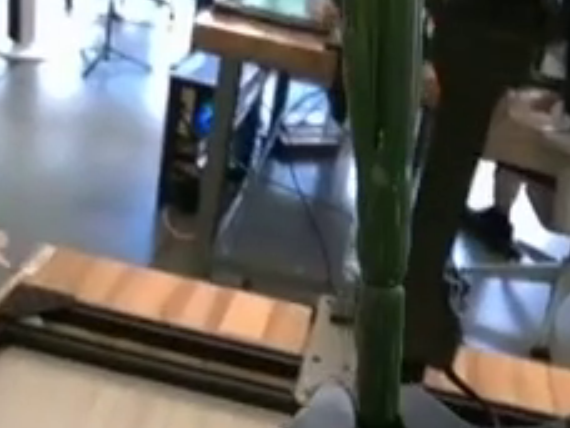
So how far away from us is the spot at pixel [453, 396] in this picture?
Roughly 0.77 metres.
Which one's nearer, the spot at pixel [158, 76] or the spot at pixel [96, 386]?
The spot at pixel [96, 386].
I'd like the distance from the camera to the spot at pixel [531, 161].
Roughly 1.99 metres.
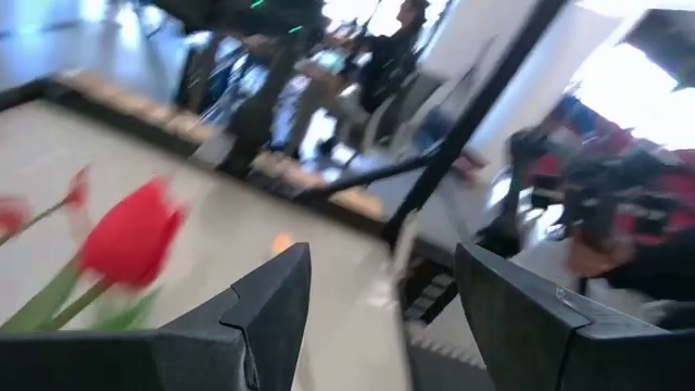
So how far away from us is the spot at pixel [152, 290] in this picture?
Roughly 0.45 metres.
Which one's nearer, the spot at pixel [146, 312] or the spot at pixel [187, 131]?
The spot at pixel [146, 312].
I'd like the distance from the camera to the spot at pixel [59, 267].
Roughly 0.41 metres.
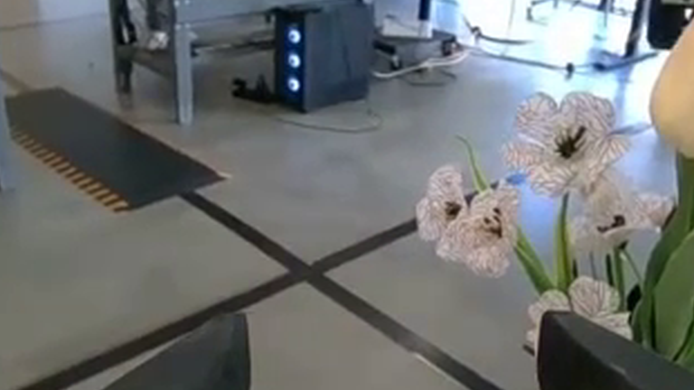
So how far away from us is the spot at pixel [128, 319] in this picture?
Roughly 2.01 metres.
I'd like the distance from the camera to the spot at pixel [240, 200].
Roughly 2.67 metres.
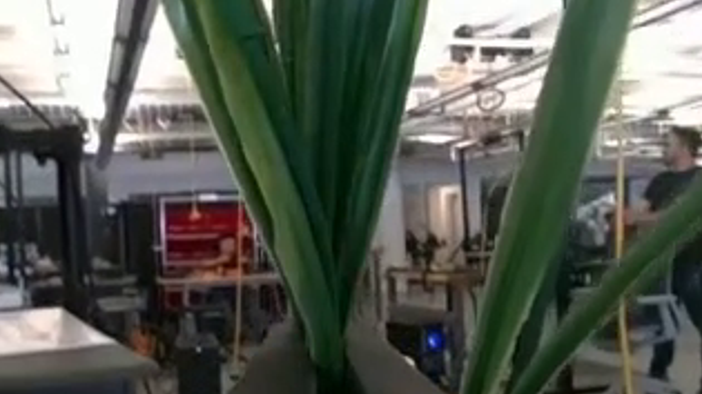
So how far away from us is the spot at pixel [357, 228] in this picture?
Roughly 0.10 metres.
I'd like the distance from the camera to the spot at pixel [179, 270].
Roughly 4.32 metres.
